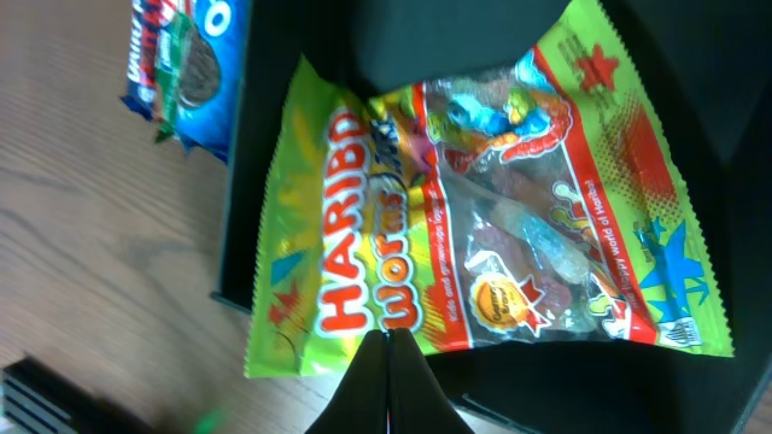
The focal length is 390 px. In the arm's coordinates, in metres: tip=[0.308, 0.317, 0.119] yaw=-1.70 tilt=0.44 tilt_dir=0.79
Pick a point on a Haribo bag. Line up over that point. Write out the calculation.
Haribo bag: at (478, 222)
Spot straight below the gripper: (444, 274)
Error right in the picture ≈ 0.011 m
Error up in the picture ≈ 0.022 m
Picture right, in the arm's axes = (cos(yaw), sin(yaw)) = (cos(-1.70), sin(-1.70)) = (-0.129, -0.992)
Picture up, in the arm's axes = (-sin(yaw), cos(yaw)) = (0.992, -0.129)
Move = error right × picture right + error up × picture up = 0.011 × (-0.129, -0.992) + 0.022 × (0.992, -0.129) = (0.020, -0.014) m
Goal = tip + move = (0.308, 0.317) + (0.020, -0.014) = (0.328, 0.303) m
Distance to move = √(0.020² + (-0.014)²) = 0.024 m
Already lined up (within 0.02 m)? 0.024 ≥ 0.02, so no
